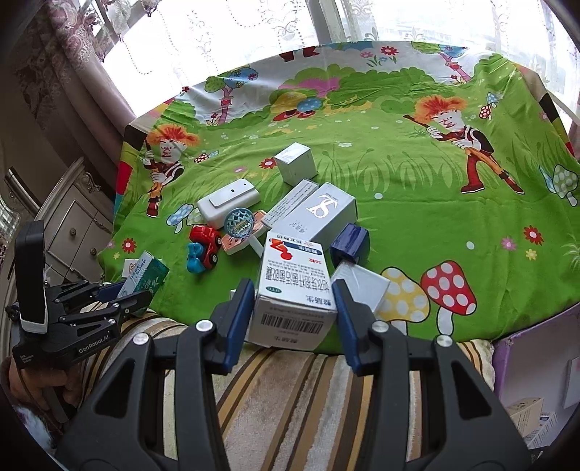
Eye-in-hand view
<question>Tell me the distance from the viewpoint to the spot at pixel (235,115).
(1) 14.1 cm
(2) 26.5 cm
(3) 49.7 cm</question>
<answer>3</answer>
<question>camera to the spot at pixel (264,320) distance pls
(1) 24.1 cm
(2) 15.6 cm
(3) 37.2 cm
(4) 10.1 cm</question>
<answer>4</answer>
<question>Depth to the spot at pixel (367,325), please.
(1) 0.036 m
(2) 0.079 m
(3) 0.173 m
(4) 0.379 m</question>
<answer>2</answer>
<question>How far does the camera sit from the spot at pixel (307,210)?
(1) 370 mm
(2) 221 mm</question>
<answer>2</answer>
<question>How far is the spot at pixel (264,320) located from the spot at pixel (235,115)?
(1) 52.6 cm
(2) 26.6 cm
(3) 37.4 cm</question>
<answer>1</answer>
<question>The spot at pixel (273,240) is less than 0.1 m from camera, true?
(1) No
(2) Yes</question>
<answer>1</answer>
